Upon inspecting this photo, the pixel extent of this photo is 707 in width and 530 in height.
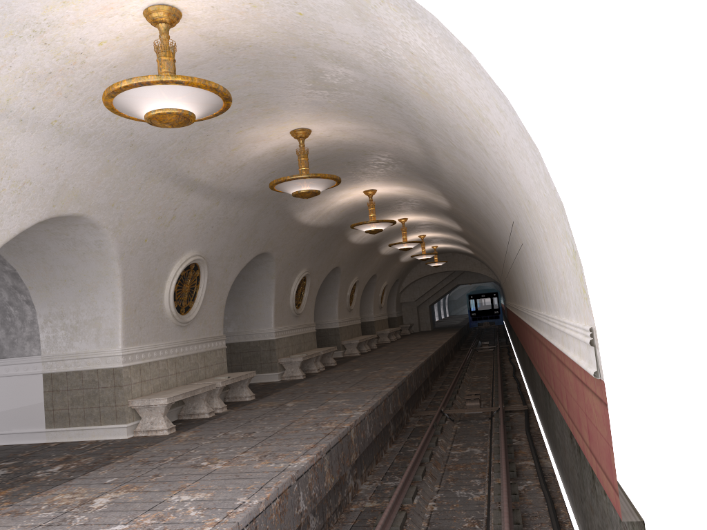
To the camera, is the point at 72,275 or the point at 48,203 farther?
the point at 72,275

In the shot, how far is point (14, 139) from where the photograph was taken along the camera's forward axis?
568 centimetres

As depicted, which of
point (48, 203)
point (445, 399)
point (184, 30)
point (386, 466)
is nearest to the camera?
point (184, 30)

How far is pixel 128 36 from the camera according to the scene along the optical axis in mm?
5264

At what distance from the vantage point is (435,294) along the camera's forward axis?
34.4m

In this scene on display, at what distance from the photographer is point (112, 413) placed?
8459mm

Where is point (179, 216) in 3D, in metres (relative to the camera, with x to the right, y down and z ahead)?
(-2.57, -0.72, 9.07)

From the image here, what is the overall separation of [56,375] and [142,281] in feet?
5.79

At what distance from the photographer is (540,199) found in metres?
3.87

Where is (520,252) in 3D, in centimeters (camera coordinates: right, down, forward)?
(206, -16, 758)

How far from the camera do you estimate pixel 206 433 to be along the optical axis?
8161mm

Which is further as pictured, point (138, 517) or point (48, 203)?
point (48, 203)

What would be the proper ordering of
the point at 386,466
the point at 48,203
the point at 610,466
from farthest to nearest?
the point at 386,466 → the point at 48,203 → the point at 610,466

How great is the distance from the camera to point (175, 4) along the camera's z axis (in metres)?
4.91

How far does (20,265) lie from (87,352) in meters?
1.49

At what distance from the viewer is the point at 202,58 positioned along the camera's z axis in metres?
5.93

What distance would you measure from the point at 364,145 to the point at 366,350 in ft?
42.0

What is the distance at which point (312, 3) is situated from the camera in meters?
4.51

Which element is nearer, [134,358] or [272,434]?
[272,434]

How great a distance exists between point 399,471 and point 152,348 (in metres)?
4.16

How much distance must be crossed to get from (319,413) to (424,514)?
2189 millimetres

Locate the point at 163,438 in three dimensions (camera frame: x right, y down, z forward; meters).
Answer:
(-2.52, 2.30, 8.11)

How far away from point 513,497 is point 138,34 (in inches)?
254
